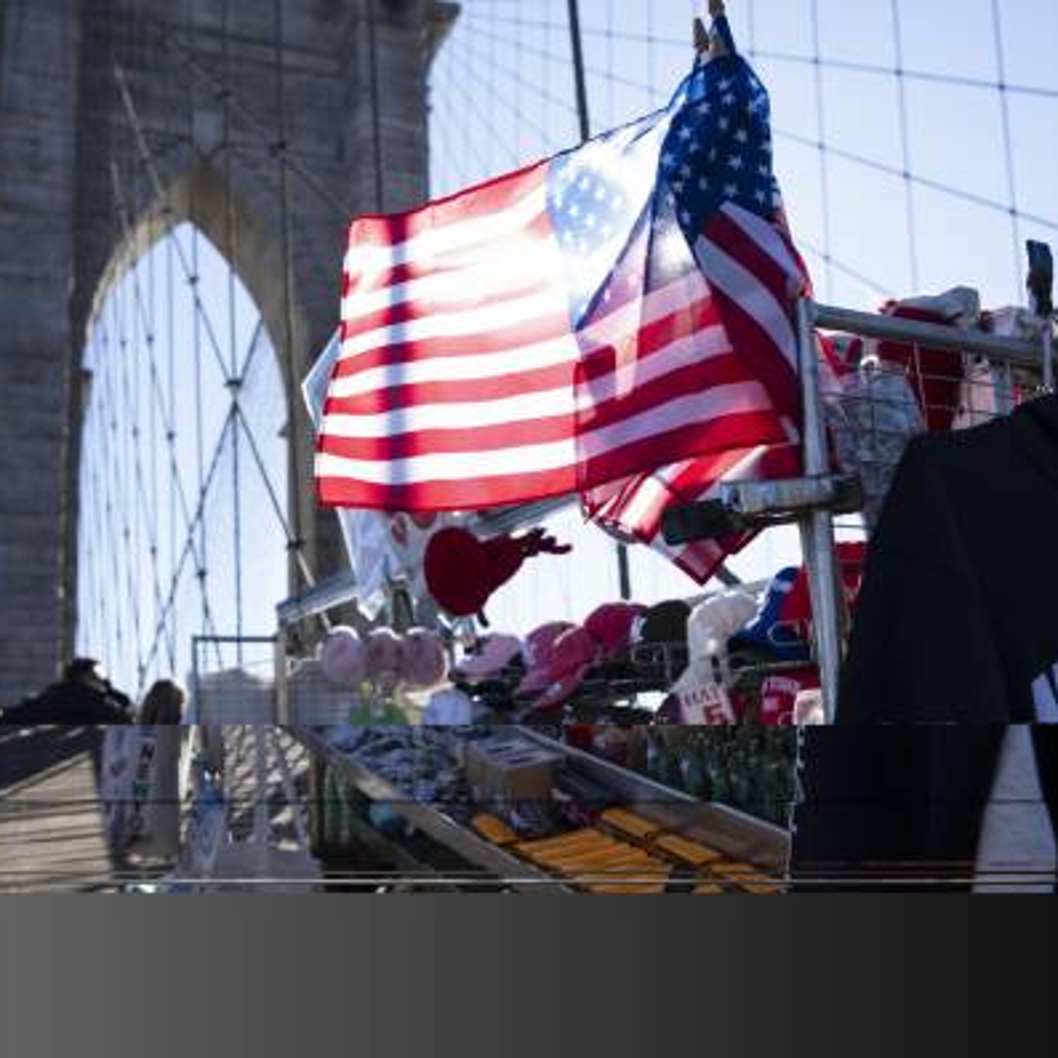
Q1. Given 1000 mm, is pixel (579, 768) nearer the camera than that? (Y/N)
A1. N

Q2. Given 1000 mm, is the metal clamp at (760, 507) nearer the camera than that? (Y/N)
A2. N

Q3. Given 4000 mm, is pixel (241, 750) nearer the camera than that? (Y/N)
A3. Y

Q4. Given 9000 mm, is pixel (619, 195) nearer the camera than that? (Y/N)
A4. Y

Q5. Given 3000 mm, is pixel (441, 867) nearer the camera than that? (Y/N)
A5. Y

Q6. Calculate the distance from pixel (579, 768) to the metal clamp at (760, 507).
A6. The real-world distance between pixel (579, 768) and the metal clamp at (760, 507) is approximately 34.5 in.

